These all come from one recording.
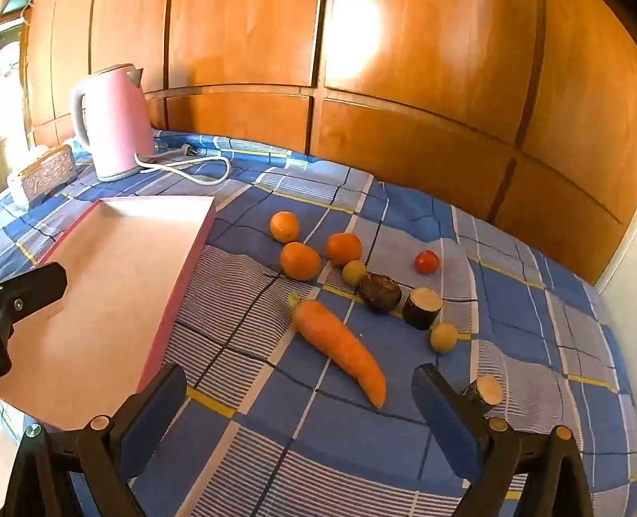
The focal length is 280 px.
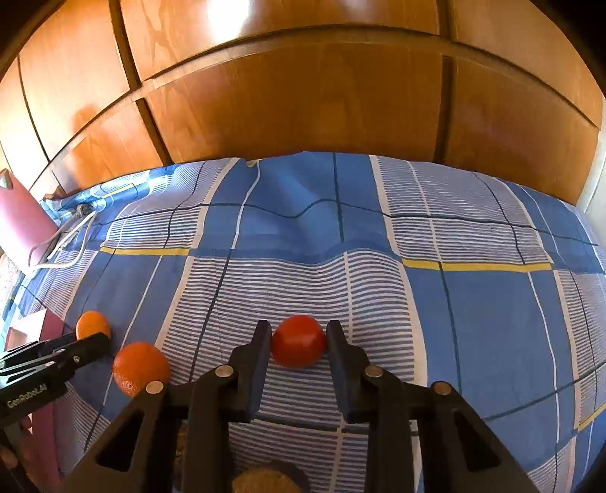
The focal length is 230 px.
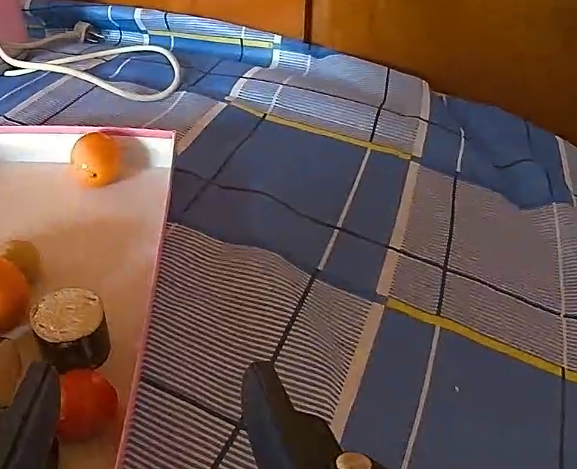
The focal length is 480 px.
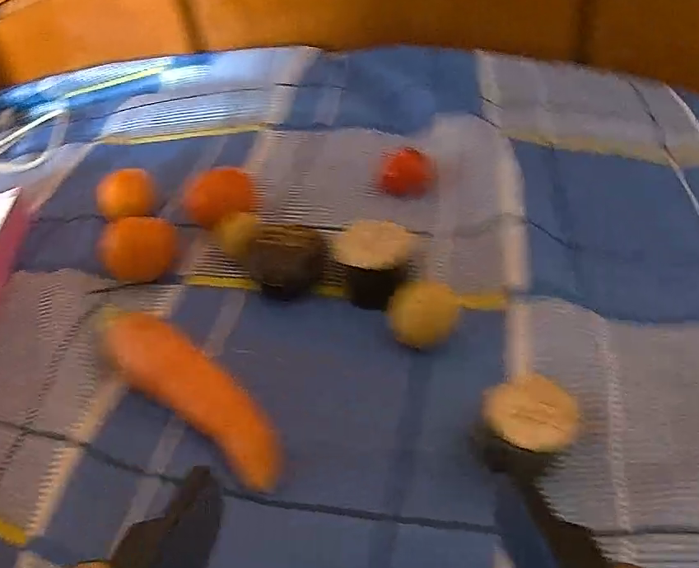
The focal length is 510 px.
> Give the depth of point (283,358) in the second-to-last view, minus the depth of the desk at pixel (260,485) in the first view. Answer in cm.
10.8 cm
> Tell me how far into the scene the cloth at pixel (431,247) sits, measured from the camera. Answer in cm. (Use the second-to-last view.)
Approximately 31.4 cm
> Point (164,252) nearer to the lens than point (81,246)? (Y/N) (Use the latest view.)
Y
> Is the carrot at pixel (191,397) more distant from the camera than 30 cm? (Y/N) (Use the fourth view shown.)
N
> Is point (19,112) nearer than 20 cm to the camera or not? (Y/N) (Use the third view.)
N
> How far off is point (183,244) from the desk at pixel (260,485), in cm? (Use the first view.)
Approximately 25.5 cm
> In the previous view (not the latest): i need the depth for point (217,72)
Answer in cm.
Approximately 45.3 cm
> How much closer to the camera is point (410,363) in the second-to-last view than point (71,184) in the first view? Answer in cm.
18.6 cm
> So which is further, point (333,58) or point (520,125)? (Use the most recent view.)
Point (333,58)
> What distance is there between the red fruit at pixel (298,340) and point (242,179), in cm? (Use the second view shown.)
Approximately 17.6 cm
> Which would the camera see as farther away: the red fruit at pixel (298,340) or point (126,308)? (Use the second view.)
Point (126,308)
